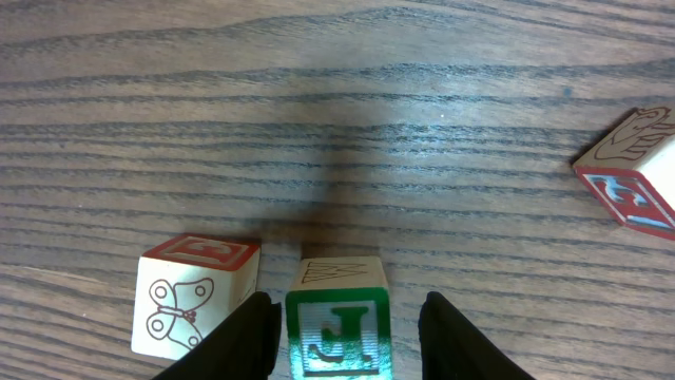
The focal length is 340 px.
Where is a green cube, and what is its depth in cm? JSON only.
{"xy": [339, 322], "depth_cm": 9.8}
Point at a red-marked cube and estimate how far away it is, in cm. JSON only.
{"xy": [624, 169], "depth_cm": 9.6}
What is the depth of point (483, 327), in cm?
12.8
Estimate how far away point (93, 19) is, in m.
0.123
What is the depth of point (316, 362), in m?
0.099
